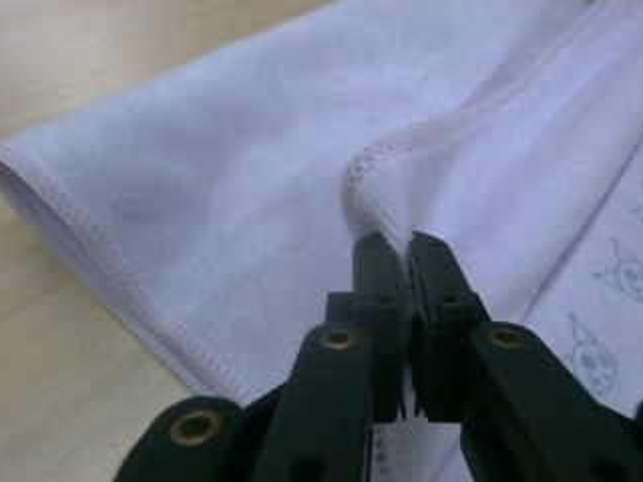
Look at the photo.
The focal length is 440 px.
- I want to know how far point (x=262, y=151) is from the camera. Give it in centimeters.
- Estimated at 17.8 cm.
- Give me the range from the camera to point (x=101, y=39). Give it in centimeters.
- I'd estimate 21.5 cm.
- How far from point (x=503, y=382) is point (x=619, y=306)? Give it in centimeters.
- Straight line: 14.6 cm.
